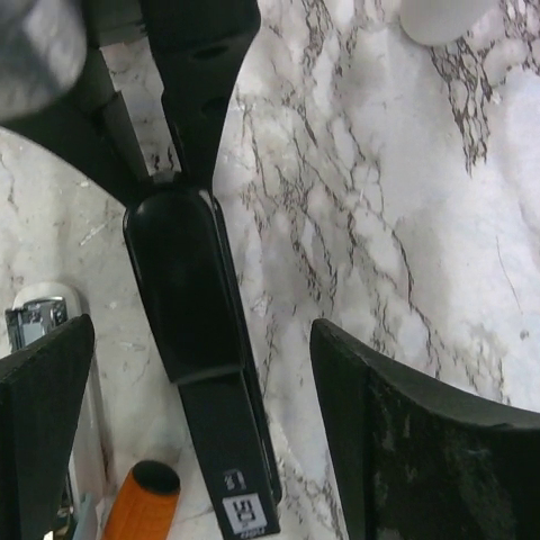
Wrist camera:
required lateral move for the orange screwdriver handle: Left
